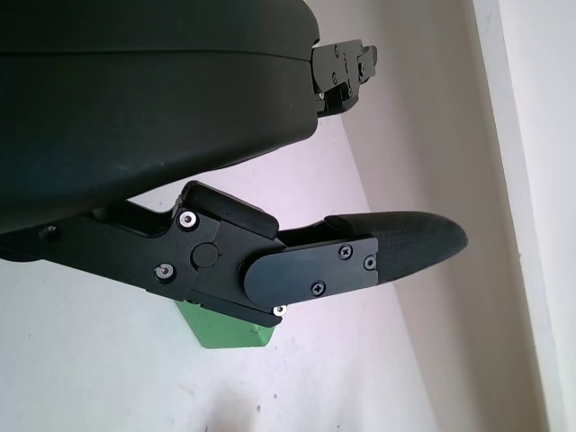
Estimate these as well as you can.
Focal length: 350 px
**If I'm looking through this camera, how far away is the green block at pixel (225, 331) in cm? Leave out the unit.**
19.7

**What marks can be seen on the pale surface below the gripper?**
Small dark specks

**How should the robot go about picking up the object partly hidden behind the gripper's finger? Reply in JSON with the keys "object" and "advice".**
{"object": "green object", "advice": "Move the finger clear so the whole object can be seen, then open the gripper, line it up with the sides and close gently."}

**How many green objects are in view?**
One

